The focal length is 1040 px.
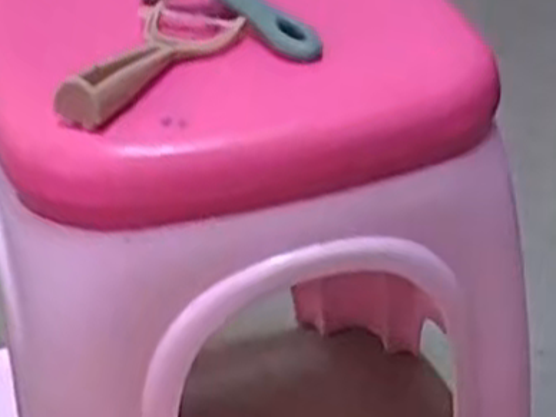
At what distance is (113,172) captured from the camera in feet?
1.792

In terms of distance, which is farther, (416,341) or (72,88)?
(416,341)

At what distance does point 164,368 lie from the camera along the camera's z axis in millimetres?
582

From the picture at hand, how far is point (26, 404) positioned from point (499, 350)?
309 mm

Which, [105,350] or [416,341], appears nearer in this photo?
[105,350]

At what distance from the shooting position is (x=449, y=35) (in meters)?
0.700

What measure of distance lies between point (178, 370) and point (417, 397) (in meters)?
0.456

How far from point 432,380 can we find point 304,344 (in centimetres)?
12.8

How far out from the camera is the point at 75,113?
540 mm

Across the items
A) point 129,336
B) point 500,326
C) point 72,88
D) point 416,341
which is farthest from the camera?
point 416,341

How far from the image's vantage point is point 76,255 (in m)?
0.568

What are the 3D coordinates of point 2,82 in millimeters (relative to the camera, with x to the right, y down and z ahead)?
(-152, -70, 594)

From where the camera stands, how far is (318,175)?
1.882 ft

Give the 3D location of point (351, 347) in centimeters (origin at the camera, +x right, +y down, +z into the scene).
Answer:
(7.1, 13.4, 100.5)

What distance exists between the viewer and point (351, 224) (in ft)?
1.934

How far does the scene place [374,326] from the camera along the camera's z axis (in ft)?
3.252

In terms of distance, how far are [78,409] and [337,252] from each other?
18.0 centimetres

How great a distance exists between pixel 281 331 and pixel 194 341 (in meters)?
0.459

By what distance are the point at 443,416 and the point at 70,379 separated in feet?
1.540

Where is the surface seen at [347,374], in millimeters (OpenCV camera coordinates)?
(66, 157, 987)

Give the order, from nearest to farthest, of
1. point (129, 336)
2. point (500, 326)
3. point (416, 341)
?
point (129, 336) < point (500, 326) < point (416, 341)

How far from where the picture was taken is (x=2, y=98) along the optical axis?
1.931ft
